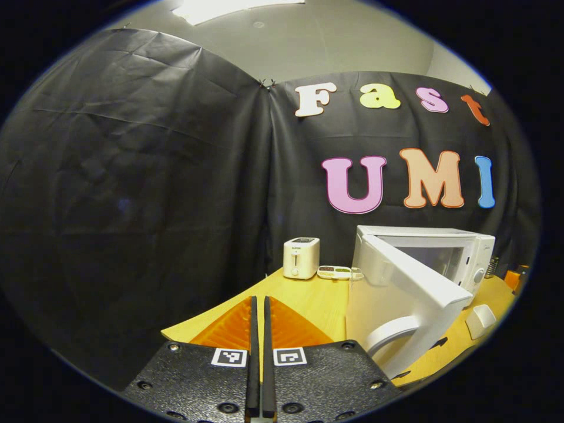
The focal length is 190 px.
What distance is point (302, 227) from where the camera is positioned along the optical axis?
0.962 metres

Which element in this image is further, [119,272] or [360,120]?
[360,120]

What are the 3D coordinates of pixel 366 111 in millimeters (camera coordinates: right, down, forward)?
(474, -596, 802)

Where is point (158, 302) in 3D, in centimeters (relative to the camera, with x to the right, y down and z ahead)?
(-37.6, 32.6, 43.0)

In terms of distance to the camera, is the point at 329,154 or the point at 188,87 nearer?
the point at 188,87

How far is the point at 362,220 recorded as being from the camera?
828 mm

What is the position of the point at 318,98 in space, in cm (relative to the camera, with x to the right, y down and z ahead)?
(24.9, -77.0, 94.1)

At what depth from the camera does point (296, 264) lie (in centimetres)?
71.9

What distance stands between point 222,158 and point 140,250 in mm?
508

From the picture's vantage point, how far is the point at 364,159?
0.817m

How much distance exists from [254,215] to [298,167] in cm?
37.0

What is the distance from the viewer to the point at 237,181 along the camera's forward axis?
78.8 cm

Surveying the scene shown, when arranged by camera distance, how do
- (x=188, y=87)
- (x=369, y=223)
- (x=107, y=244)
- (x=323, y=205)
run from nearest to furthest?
(x=107, y=244), (x=188, y=87), (x=369, y=223), (x=323, y=205)

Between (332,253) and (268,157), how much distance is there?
0.668 metres

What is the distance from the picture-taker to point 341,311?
44.0 centimetres

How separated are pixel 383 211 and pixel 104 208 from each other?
1.023 metres

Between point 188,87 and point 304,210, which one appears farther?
point 304,210

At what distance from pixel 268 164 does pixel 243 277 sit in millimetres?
682

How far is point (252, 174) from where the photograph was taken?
2.994 feet

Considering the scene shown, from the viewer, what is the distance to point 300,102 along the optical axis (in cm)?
99.8

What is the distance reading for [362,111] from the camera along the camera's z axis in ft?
2.675

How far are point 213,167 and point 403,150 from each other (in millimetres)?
864

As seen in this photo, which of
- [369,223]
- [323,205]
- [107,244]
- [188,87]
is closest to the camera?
[107,244]
